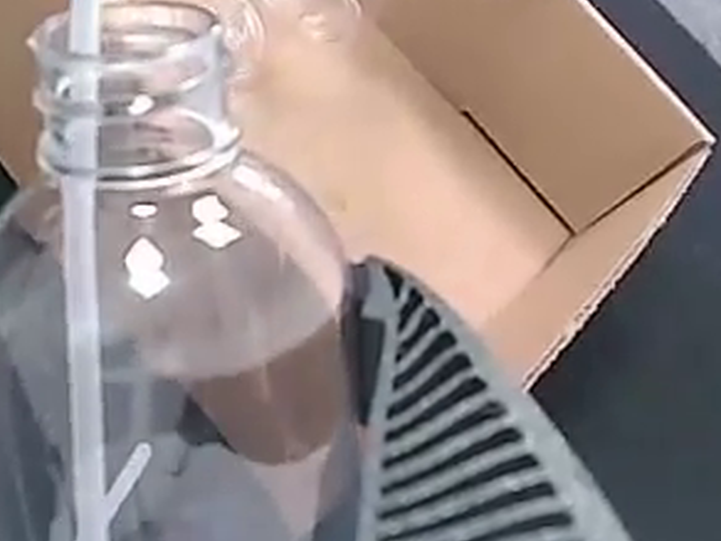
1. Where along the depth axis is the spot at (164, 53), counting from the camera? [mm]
Roughly 100 mm.
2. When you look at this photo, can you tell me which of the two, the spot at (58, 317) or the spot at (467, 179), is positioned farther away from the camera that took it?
The spot at (467, 179) is the more distant one.
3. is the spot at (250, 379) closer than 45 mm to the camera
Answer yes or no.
no
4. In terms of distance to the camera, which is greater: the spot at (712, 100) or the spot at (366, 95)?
The farther one is the spot at (712, 100).
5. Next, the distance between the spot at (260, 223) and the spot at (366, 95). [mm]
Looks like 200 mm.
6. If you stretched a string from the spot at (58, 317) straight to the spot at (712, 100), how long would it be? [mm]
It comes to 348 mm.
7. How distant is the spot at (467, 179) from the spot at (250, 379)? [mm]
It comes to 210 mm.
